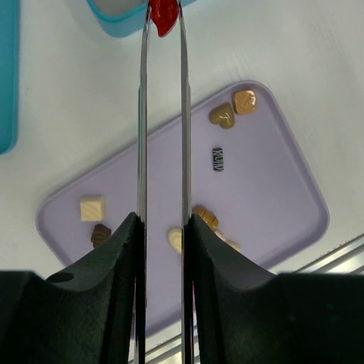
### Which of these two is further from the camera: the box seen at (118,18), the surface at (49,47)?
The surface at (49,47), it's more distant.

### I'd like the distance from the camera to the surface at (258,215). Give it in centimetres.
Estimated at 37.0 cm.

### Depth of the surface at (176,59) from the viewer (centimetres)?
The depth is 32.2 cm.

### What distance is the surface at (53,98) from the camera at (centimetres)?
Around 31.6 cm.

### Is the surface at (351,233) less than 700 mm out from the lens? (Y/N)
Y

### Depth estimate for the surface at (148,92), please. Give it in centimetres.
32.6 cm or so.

